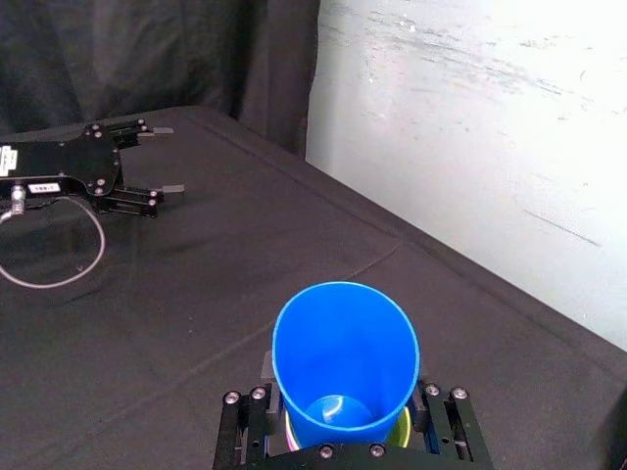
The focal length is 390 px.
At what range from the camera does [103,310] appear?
0.360 meters

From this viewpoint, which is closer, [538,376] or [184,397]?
[184,397]

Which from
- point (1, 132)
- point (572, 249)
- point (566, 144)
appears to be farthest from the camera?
point (1, 132)

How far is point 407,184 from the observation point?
832 mm

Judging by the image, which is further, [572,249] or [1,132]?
[1,132]

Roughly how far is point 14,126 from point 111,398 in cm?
61.2

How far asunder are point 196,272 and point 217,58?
53.6 cm

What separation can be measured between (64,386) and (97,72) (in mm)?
592

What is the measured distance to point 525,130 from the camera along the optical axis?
605mm

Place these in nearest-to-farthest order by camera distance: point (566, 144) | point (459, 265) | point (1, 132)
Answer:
1. point (459, 265)
2. point (566, 144)
3. point (1, 132)

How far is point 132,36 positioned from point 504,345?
742mm

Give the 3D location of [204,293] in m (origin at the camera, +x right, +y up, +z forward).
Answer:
(-0.113, -0.052, 0.387)

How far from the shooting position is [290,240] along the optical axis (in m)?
0.464

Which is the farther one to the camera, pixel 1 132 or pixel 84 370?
pixel 1 132

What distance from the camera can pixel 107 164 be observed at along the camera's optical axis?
337 millimetres

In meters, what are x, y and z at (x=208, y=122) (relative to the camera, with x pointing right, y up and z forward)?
(-0.211, 0.229, 0.743)

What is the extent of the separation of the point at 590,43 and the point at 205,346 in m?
0.603

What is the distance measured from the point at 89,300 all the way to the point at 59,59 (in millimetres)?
502

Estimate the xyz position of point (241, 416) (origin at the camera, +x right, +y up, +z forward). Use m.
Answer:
(-0.029, -0.068, 0.149)

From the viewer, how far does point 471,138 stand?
0.680 metres

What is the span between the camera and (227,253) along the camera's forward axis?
438 millimetres

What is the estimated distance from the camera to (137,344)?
33.3cm

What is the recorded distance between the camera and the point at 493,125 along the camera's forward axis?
2.110 feet
